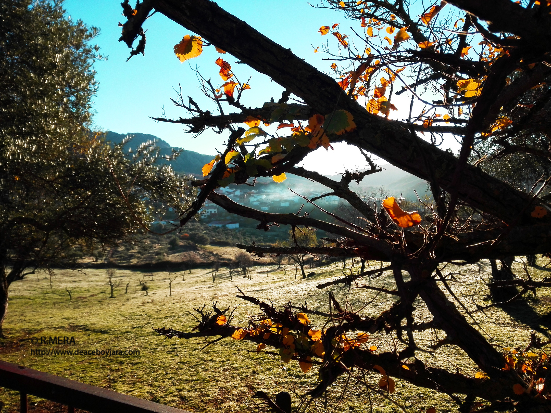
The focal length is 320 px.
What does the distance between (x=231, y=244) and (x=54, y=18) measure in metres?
27.1

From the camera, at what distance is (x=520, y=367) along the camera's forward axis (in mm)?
1887

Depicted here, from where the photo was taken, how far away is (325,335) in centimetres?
120

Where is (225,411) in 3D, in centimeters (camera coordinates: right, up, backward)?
(-65, -270, -426)

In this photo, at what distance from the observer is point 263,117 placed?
1.50 metres

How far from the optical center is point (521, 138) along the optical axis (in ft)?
9.51

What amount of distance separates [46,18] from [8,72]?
206cm

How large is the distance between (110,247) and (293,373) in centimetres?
601

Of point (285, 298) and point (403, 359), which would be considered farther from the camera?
point (285, 298)

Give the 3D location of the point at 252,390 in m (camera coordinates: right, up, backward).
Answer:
(-0.32, -2.58, -4.54)

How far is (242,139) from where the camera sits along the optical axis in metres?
1.21

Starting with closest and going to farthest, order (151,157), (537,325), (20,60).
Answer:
(537,325) → (20,60) → (151,157)

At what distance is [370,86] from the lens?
2.06m

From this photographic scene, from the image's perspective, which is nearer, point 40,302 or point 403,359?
point 403,359

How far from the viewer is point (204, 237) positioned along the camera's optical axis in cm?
3503

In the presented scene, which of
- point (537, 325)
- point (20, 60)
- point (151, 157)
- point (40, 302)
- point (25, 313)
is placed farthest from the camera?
point (40, 302)

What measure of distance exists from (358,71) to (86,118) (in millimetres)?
9868

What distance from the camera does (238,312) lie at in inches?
340

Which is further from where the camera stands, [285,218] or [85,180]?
[85,180]

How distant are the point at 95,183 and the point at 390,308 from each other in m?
7.64

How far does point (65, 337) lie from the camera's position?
334 inches

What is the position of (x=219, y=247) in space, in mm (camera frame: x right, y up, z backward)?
(-6045, -4373, -34781)

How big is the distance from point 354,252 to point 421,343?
14.4ft
